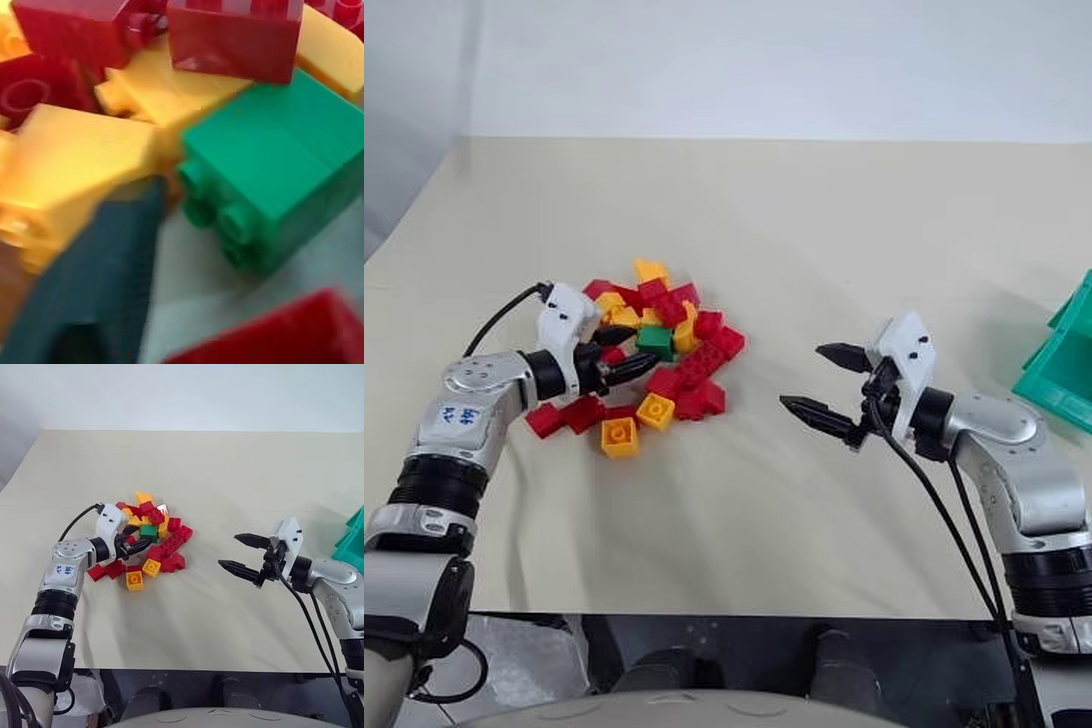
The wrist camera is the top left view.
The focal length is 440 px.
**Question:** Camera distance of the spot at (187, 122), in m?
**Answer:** Approximately 0.11 m

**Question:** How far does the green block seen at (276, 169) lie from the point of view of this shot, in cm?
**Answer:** Approximately 10 cm

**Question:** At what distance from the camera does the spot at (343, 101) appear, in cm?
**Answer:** Approximately 11 cm

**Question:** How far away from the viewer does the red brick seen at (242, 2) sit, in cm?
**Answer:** Approximately 10 cm

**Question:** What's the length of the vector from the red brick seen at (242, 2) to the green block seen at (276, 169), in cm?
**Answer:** Approximately 4 cm

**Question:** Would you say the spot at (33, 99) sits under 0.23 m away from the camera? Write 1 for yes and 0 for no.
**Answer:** 1

